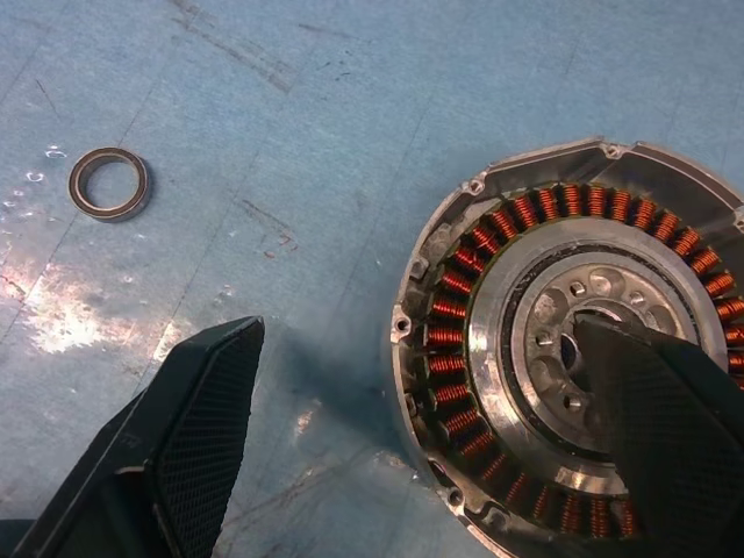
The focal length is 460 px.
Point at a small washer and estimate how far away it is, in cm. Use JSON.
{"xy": [94, 159], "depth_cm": 12.6}
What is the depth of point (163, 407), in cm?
6.3
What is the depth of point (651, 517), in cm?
7.2
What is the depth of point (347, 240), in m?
0.133
